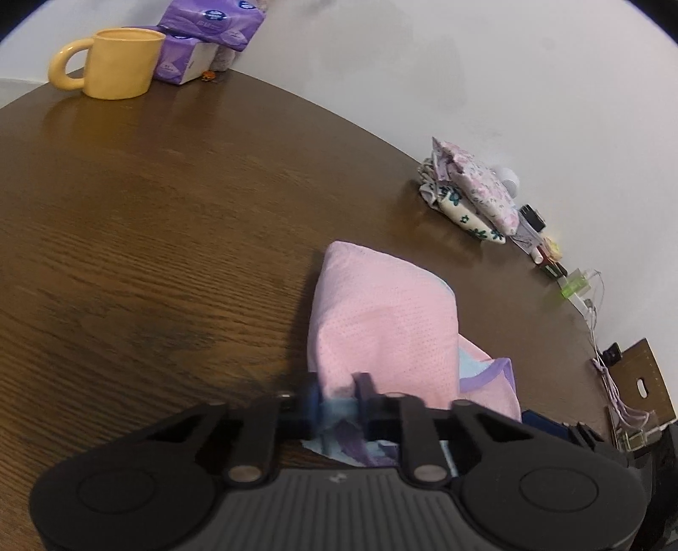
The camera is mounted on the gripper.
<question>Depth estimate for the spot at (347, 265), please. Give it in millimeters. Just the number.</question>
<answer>194</answer>
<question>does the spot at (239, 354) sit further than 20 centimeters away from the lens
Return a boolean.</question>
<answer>false</answer>
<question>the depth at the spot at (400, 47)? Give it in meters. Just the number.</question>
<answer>0.453</answer>
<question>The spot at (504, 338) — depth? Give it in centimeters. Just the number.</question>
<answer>34.9</answer>
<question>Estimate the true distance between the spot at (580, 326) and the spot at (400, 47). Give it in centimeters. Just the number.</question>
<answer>84.1</answer>
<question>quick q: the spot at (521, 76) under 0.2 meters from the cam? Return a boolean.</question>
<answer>false</answer>
